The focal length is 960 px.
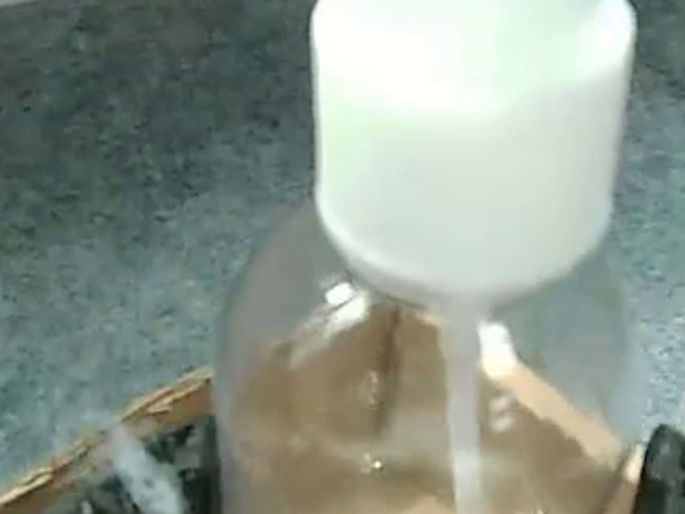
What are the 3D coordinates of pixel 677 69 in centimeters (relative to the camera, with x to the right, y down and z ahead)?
(9.1, -5.1, 26.6)

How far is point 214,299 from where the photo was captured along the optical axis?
0.692 ft

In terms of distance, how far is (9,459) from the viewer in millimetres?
184

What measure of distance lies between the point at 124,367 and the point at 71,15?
0.13 metres

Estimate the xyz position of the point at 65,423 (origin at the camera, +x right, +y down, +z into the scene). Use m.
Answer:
(-0.055, 0.033, 0.190)

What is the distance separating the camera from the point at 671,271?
0.708 ft

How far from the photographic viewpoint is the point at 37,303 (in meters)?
0.21

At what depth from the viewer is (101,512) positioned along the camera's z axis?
0.328ft

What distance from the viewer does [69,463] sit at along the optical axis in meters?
0.14

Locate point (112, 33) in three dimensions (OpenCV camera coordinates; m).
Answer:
(-0.067, -0.065, 0.278)

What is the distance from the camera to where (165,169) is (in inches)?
9.42

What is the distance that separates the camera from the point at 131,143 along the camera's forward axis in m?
0.25

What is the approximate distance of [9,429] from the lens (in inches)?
7.42
